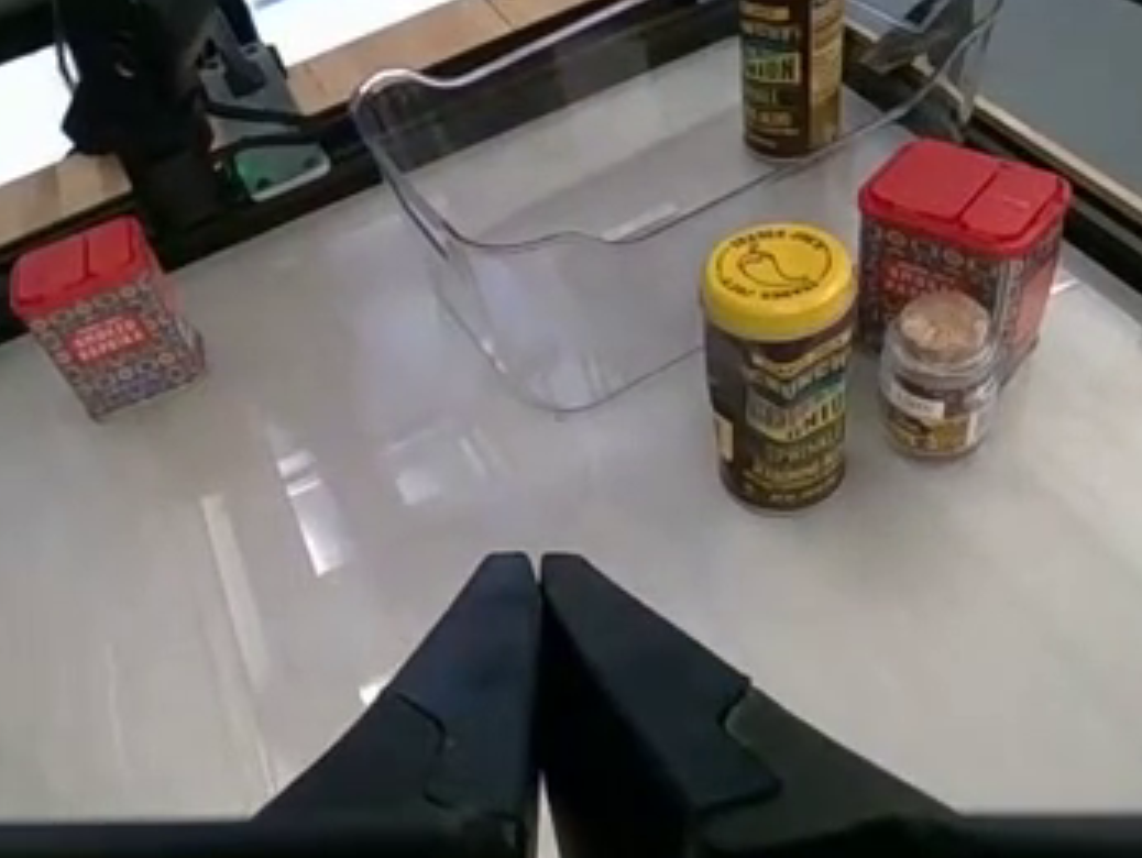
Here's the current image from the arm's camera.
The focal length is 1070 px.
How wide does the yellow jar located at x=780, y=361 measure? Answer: 47 mm
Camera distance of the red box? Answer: 389 mm
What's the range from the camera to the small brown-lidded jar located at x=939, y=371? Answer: 387 mm
